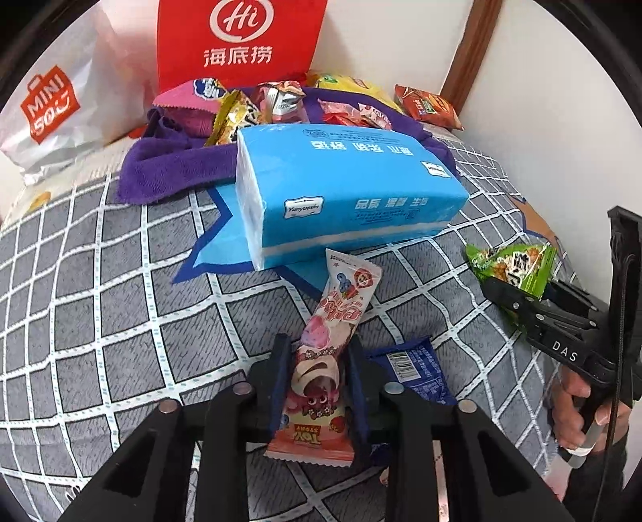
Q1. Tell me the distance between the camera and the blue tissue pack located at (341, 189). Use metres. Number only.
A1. 0.116

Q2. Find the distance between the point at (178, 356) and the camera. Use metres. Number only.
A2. 0.108

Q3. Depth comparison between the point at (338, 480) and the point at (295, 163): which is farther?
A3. point at (295, 163)

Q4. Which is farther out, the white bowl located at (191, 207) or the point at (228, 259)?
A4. Not visible.

